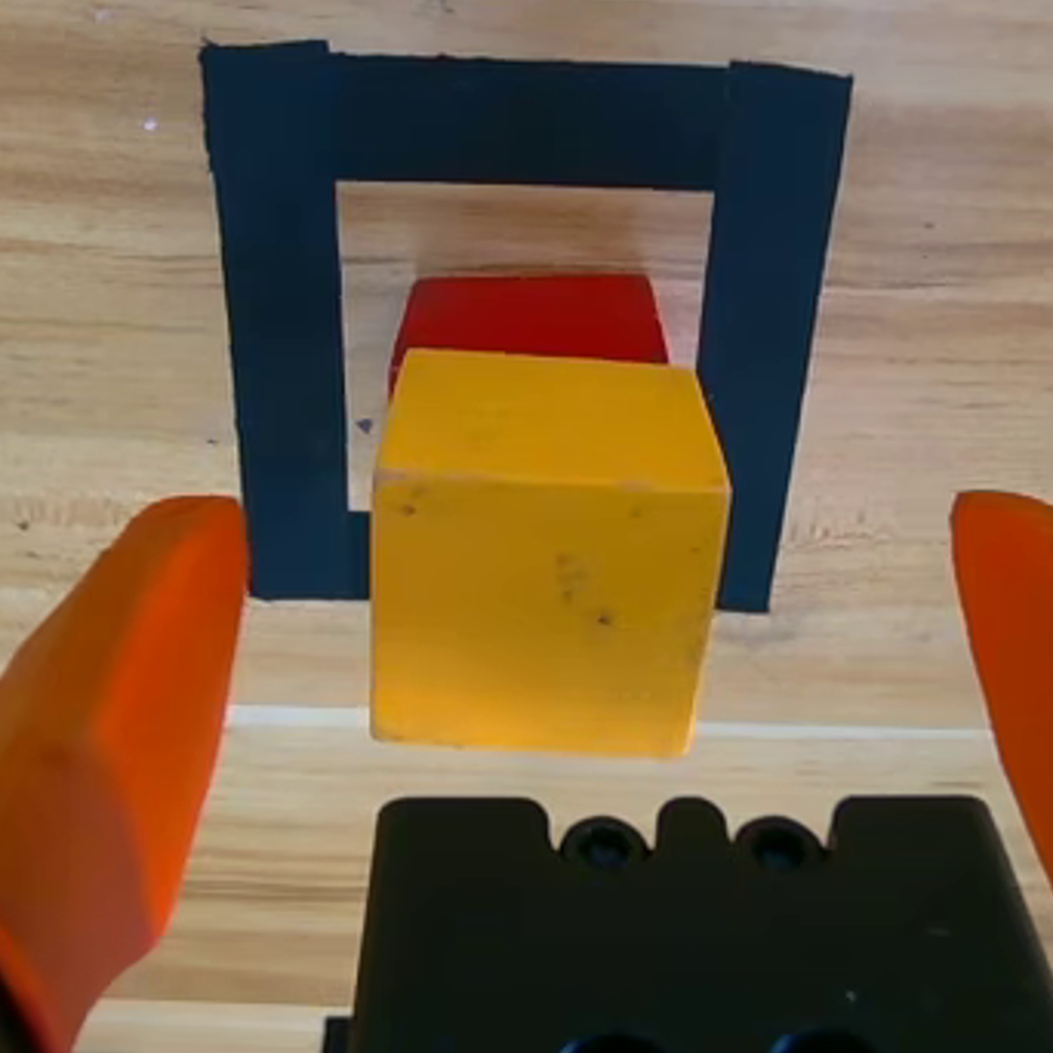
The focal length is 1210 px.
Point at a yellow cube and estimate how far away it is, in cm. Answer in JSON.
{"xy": [549, 503], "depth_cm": 13.5}
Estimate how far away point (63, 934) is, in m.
0.093
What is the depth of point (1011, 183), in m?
0.198
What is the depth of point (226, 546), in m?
0.129
